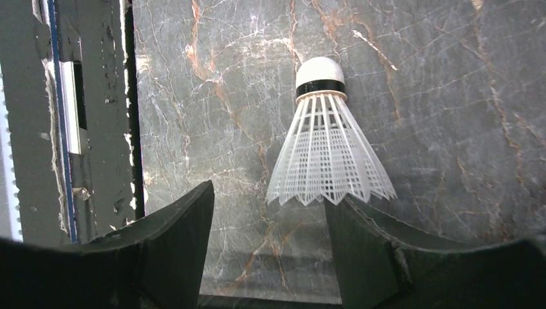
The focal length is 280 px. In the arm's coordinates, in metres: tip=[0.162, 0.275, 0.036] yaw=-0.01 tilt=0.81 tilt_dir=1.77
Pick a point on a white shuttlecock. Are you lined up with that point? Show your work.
White shuttlecock: at (328, 167)
Where the gripper would land if lowered vertically: (279, 177)
Offset right in the image ~ 0.032 m
Offset up in the image ~ 0.013 m
Image right, in the arm's axes = (cos(yaw), sin(yaw)) = (cos(-0.01), sin(-0.01)) = (1.000, -0.010)
Image up, in the arm's axes = (-sin(yaw), cos(yaw)) = (0.010, 1.000)
Move = offset right * image right + offset up * image up = 0.032 * (1.000, -0.010) + 0.013 * (0.010, 1.000) = (0.032, 0.013) m
New position = tip + move = (0.162, 0.275) + (0.032, 0.013) = (0.194, 0.288) m
Distance to move = sqrt(0.032**2 + 0.013**2) = 0.035 m
Lined up (within 0.02 m)? 0.035 >= 0.02, so no
